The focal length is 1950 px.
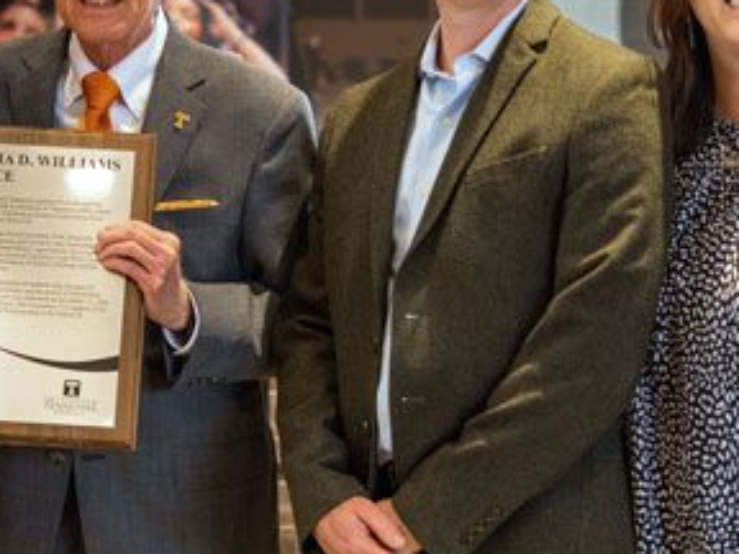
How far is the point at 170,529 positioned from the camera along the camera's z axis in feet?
8.16

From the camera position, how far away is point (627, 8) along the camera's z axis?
5.54 meters

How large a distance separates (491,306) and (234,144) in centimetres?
39

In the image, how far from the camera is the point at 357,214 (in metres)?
2.48

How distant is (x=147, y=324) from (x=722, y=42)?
786 millimetres

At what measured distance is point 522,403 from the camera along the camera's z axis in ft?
7.66

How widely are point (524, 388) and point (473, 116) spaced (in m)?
0.35

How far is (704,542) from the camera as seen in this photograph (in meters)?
2.33

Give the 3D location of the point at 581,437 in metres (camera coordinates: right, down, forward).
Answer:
(0.25, 0.19, 2.35)

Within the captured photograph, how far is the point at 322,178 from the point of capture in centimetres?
257

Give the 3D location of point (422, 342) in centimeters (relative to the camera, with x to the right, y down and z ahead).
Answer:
(6, 8, 241)

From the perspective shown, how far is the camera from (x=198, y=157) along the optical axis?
248 centimetres

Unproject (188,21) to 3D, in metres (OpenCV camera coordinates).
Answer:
(-0.50, -0.70, 5.31)

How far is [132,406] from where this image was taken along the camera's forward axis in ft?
7.74

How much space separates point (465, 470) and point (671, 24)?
0.62m

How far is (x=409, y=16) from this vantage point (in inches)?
215

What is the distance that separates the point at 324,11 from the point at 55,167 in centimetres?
310

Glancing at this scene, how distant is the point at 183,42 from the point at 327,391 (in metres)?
0.49
